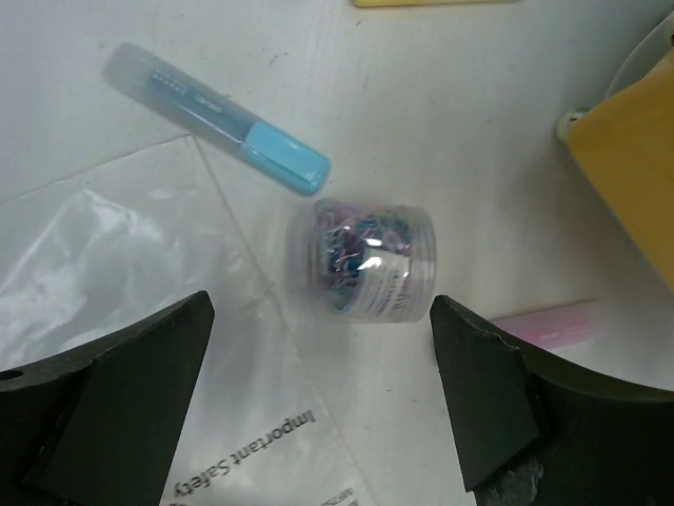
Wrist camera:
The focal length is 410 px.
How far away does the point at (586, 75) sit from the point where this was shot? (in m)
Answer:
0.276 meters.
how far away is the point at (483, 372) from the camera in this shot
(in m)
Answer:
0.100 meters.
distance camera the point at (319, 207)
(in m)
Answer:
0.219 meters.
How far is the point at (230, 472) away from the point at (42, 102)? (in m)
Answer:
0.205 meters.
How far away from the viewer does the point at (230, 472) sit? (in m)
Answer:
0.209 meters.
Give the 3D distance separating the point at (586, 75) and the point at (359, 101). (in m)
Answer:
0.164 meters.
